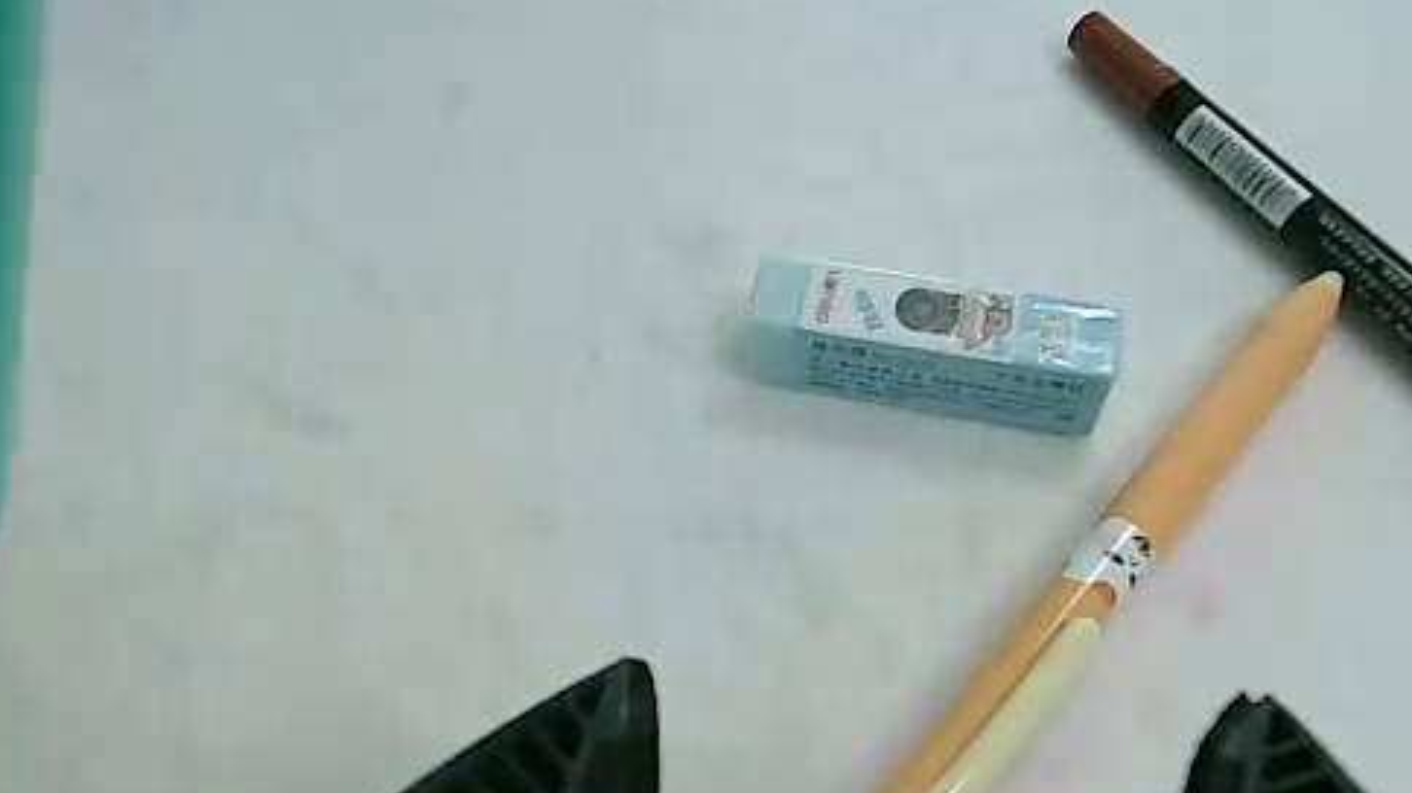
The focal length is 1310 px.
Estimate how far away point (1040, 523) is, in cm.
19.4
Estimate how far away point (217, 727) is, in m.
0.18
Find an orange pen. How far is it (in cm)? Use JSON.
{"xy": [1092, 593], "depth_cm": 18.1}
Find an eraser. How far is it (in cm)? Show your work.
Pixel: (937, 342)
Opposite edges: (747, 319), (1116, 376)
Span in pixels = √((1116 - 747)² + (376 - 319)²) = 373 px
Real span ≈ 5.5 cm
Depth = focal length · real span / span in pixels = 1310 · 5.5 / 373 = 19.3 cm
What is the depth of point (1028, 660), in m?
0.18
